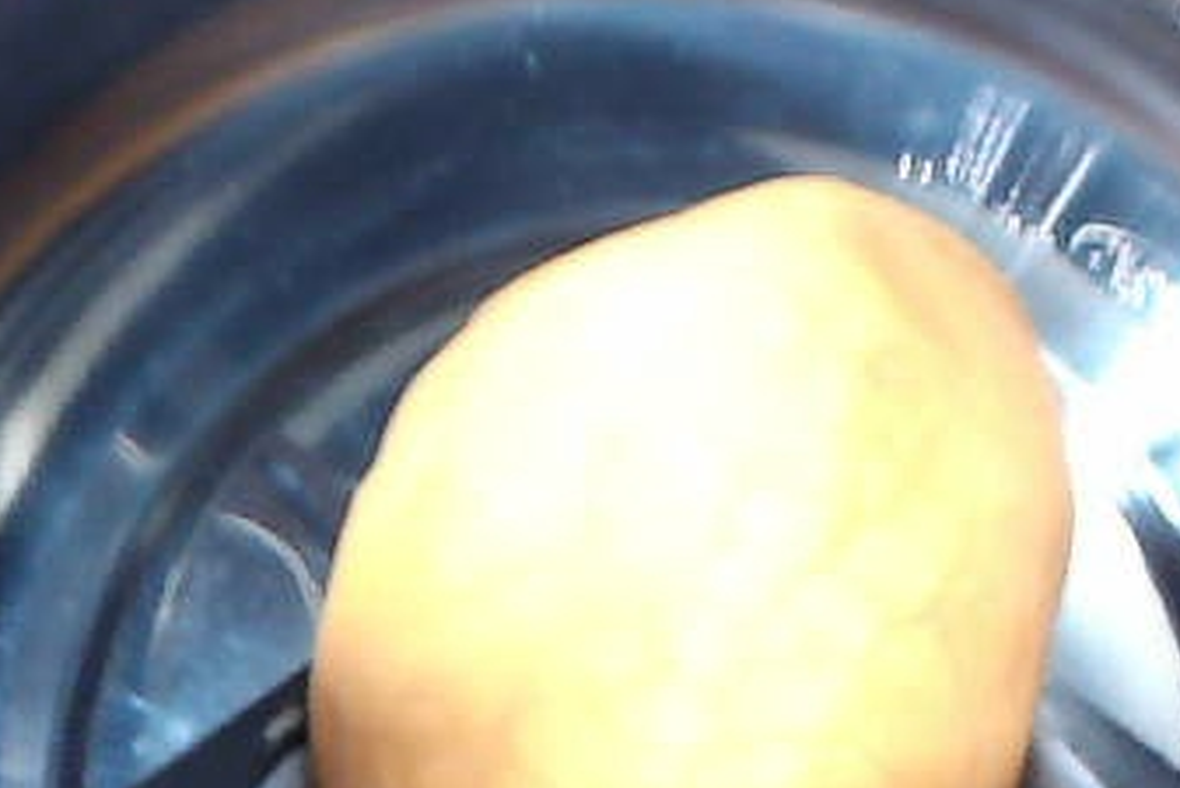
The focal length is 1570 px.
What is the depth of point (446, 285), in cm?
18.0
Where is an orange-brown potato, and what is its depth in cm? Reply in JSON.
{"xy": [695, 688], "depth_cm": 9.4}
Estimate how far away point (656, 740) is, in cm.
9.2
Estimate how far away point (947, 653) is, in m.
0.100
